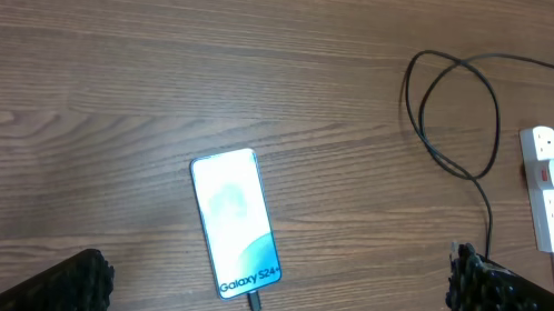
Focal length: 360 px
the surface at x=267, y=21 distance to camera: 18.3 in
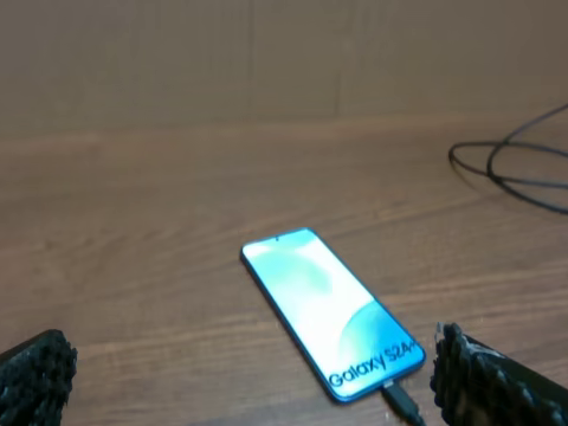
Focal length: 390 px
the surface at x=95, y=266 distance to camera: 12.6 in
